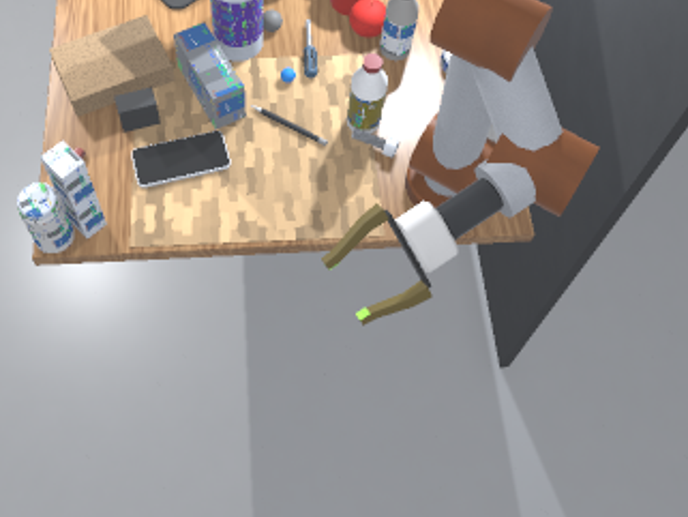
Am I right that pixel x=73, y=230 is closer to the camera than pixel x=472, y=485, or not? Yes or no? yes
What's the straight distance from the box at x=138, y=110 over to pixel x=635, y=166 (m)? About 0.8 meters.
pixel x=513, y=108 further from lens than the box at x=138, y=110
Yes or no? no
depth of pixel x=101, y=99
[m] Close to 1.4 meters.
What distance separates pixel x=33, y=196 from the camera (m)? Estimated at 1.2 meters.
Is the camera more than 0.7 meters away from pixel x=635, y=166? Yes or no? yes
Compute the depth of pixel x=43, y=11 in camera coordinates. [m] Estimated at 2.4 meters.
